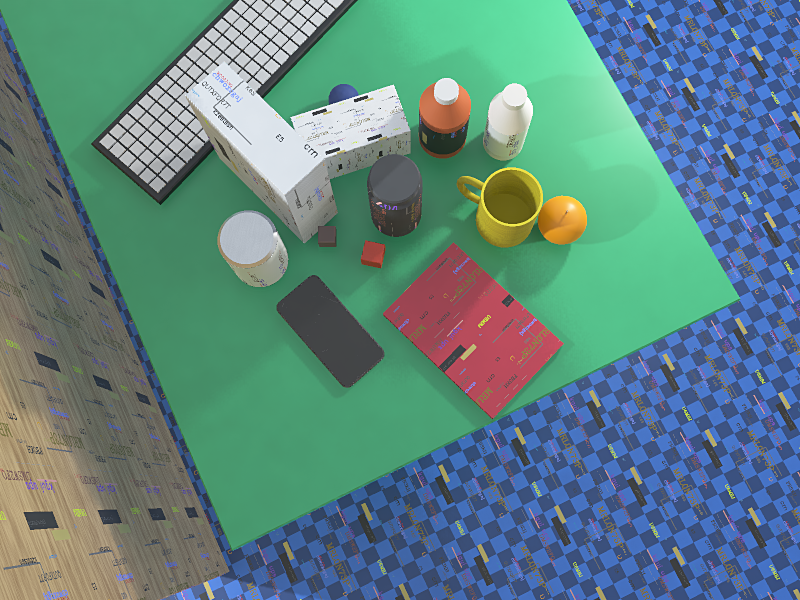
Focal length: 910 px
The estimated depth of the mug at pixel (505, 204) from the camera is 123.6 centimeters.
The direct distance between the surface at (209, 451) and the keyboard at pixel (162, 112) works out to 46.8 centimeters.
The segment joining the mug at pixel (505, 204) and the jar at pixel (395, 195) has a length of 20.4 centimeters.
